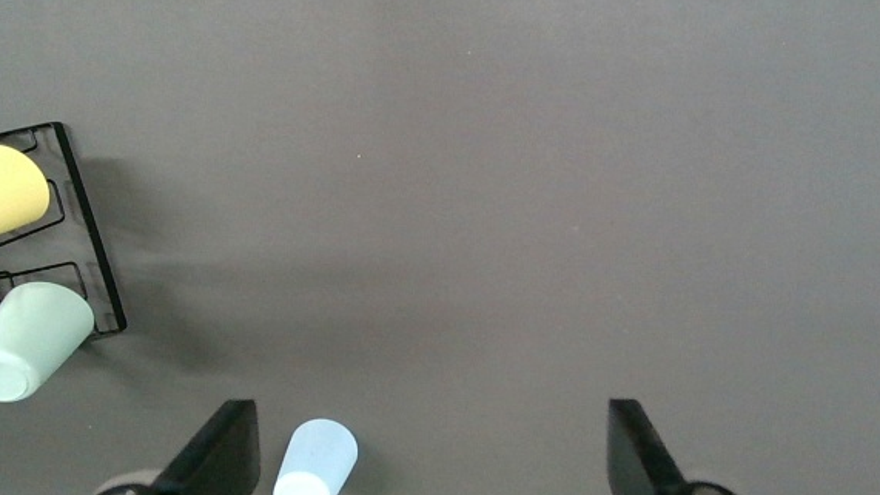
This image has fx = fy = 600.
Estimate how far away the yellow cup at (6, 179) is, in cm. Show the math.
Actual span ≈ 7.2 cm
Edges: (6, 147), (6, 232)
Apparent span = 232 - 147 = 85 px
Depth = focal length * actual span / apparent span = 600 * 7.2 / 85 = 50.8 cm
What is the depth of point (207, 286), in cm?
62.2
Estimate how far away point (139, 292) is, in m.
0.626
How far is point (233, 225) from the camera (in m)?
0.608
